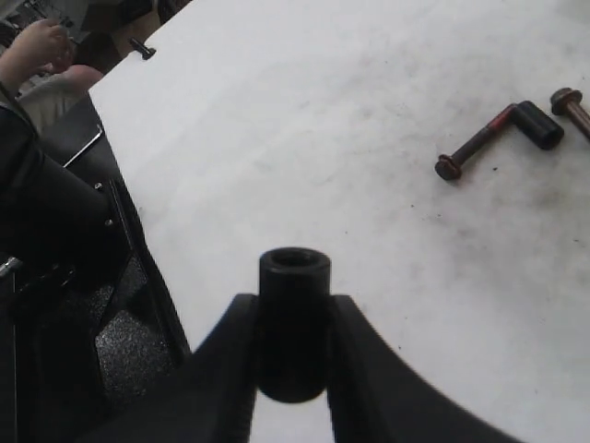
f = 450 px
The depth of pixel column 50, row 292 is 45.6 centimetres.
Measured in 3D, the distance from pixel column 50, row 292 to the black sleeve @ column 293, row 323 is 43.3 centimetres.
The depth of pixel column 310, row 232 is 36.4 centimetres.
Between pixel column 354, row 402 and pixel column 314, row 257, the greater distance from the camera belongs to pixel column 314, row 257.
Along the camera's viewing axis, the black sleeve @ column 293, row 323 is 10.5 centimetres out.
